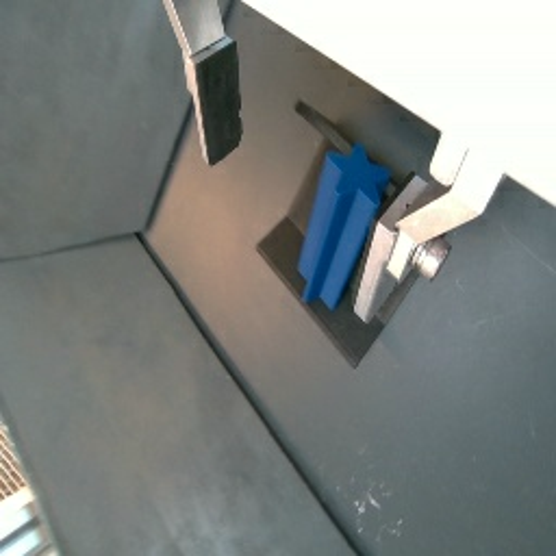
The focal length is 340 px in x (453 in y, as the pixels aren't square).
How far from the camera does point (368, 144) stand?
291 mm

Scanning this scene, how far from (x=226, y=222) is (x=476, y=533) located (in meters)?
0.313

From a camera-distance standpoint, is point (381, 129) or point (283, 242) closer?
point (381, 129)

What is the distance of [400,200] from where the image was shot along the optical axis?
106mm

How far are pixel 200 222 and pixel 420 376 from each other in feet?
0.849

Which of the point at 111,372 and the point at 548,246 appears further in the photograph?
the point at 111,372

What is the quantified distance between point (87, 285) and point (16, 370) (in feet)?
0.333

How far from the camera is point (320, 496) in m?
0.345

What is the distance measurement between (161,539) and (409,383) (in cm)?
25.7

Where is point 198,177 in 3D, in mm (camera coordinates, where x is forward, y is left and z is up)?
(388, 84, 87)

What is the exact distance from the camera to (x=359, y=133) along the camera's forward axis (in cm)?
29.4

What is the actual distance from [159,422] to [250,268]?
157mm

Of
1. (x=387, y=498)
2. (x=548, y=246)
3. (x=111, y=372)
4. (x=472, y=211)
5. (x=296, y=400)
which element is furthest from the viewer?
(x=111, y=372)

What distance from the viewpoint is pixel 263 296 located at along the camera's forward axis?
35.8 centimetres

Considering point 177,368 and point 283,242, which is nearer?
point 283,242

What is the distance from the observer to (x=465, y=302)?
26.4 cm

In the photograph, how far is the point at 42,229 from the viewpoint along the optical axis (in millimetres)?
420

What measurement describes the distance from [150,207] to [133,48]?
13.6 centimetres

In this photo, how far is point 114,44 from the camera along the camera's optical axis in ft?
1.129

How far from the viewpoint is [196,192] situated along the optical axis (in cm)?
39.2

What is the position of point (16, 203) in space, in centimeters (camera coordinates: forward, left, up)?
(40.2, 30.7, 6.7)

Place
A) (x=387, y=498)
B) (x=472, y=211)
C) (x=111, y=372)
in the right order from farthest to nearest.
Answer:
(x=111, y=372), (x=387, y=498), (x=472, y=211)

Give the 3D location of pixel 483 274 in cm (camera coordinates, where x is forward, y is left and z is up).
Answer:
(25.7, -16.2, 0.2)
